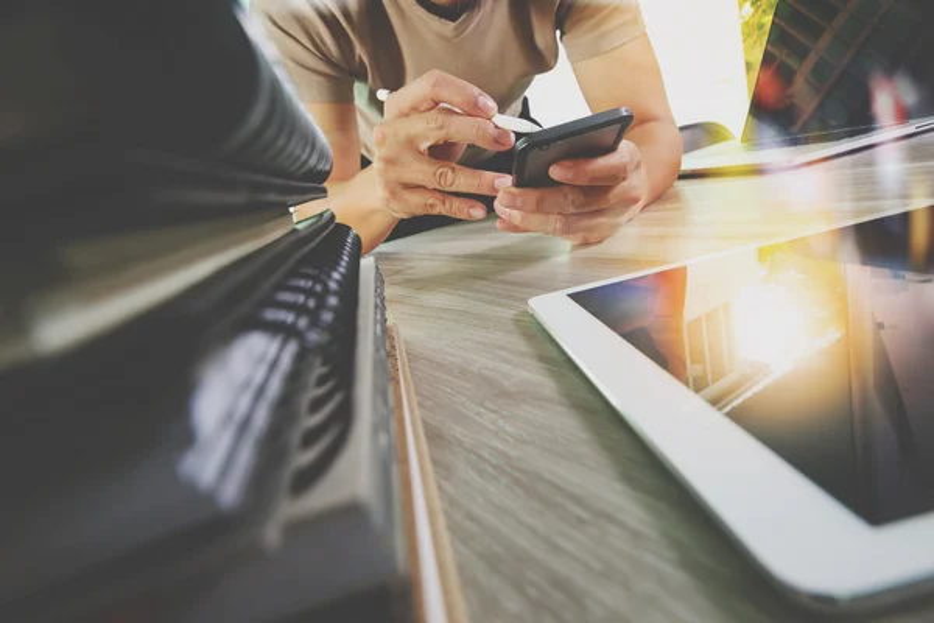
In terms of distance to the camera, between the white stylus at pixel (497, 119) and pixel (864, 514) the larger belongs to the white stylus at pixel (497, 119).
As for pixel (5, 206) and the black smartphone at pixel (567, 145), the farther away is the black smartphone at pixel (567, 145).
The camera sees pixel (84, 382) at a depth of 6 inches.
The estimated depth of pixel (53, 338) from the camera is 7 inches.
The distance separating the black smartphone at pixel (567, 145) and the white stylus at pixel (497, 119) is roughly 3 inches.
